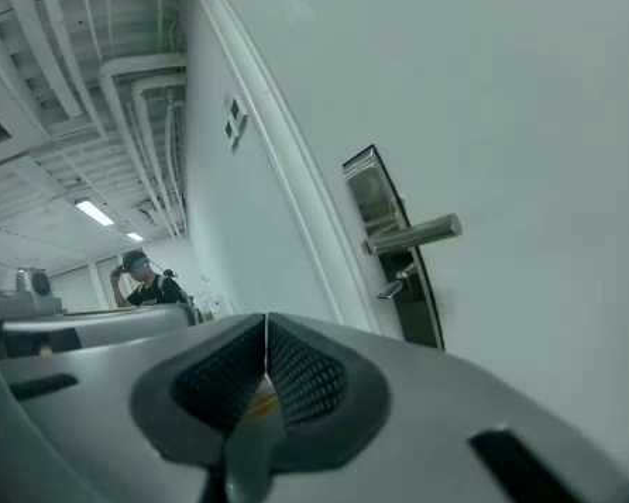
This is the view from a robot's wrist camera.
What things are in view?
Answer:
Door, handle, wall switches, pipes, ceiling lights, person, gripper
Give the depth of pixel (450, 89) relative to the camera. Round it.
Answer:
18cm
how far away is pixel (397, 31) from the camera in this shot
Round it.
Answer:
17cm
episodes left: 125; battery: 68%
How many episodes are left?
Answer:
125 episodes
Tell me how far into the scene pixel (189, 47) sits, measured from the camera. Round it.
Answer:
65cm
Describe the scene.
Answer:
A tilted view shows a white door with a metal lever handle on the right, and a pale wall with switches beside it. On the left, a person in a dark cap and dark shirt stands in the background under a ceiling with exposed pipes and lit lamps. Part of a grey gripper with dark textured pads fills the bottom.
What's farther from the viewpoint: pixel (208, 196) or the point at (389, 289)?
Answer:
pixel (208, 196)
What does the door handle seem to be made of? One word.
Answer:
Metal
